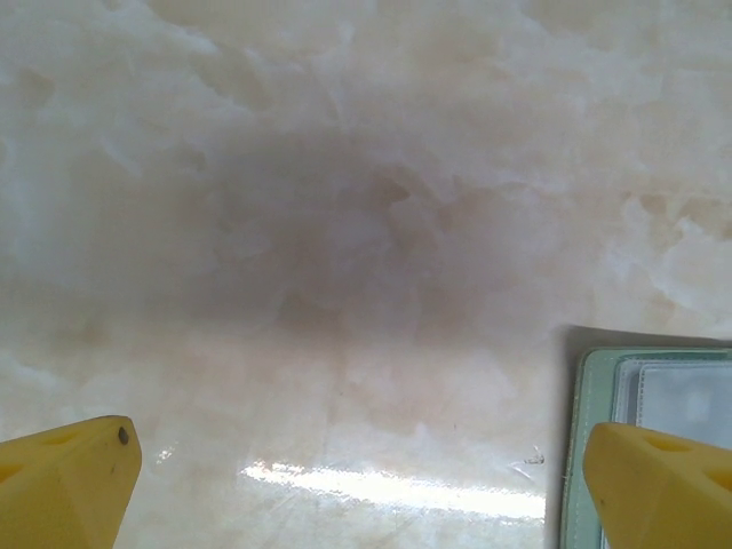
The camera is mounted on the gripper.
### Can you tell how far the surface at (90, 499) is from the camera?
A) 3.1 inches
B) 6.8 inches
A

### How far is the surface at (209, 228) from where the picture was taken?
A) 2.8 inches
B) 1.3 inches
C) 0.6 inches
D) 6.0 inches
D

### Quick one: depth of the surface at (376, 237)?
A) 10.9 inches
B) 6.1 inches
C) 19.3 inches
D) 34.3 inches
B

### I'm wondering how far the surface at (364, 474) is from the surface at (512, 165).
A) 3.0 inches
B) 4.8 inches
C) 7.6 inches
B

### What distance separates the surface at (364, 474) from the camera?
A) 1.4 inches
B) 13.2 inches
C) 6.2 inches
D) 2.9 inches
C

### Compute the depth of the surface at (512, 165) in camera coordinates.
A) 6.2 inches
B) 9.6 inches
A

